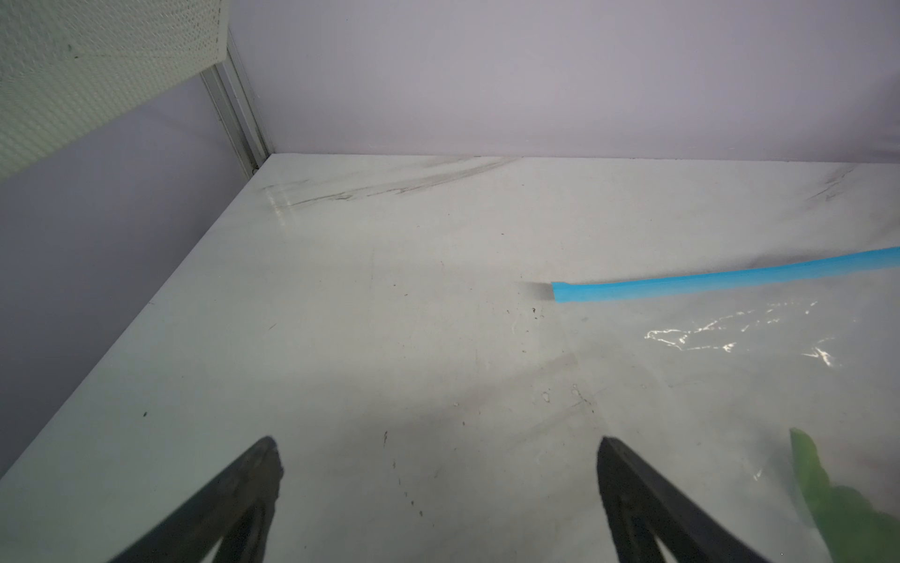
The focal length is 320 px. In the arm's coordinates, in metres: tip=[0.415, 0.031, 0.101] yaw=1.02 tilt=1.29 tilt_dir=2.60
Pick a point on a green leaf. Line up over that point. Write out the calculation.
Green leaf: pixel (818, 487)
Where the gripper would land: (445, 527)
Error right in the image ≈ 0.178 m
Error up in the image ≈ 0.011 m
Image right, in the arm's axes = (cos(yaw), sin(yaw)) = (cos(1.02), sin(1.02)) = (0.523, 0.852)
Image up, in the arm's axes = (-sin(yaw), cos(yaw)) = (-0.852, 0.523)
Move = error right · image right + error up · image up = 0.178 · (0.523, 0.852) + 0.011 · (-0.852, 0.523) = (0.084, 0.157) m
New position = tip + move = (0.415, 0.031) + (0.084, 0.157) = (0.499, 0.188) m
Length of the move = √(0.084² + 0.157²) = 0.178 m
Lined up before moving (within 0.02 m)? 0.178 ≥ 0.02, so no
